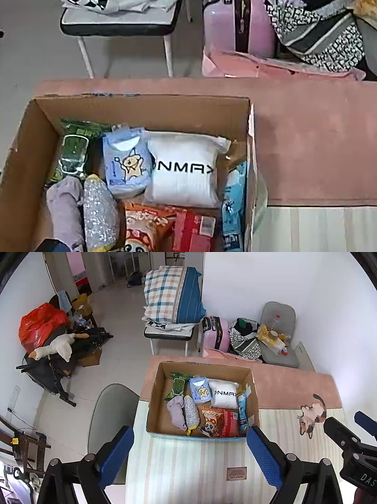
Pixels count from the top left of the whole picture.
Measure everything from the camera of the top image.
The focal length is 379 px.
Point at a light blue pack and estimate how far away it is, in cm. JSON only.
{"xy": [123, 162], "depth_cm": 54.9}
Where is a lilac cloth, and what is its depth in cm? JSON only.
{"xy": [67, 215], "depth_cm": 48.2}
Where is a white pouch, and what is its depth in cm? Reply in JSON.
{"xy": [184, 169], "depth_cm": 50.5}
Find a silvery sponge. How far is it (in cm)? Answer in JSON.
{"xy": [100, 218], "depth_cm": 48.7}
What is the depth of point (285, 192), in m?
0.556
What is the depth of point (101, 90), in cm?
66.2
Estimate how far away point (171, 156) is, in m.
0.514
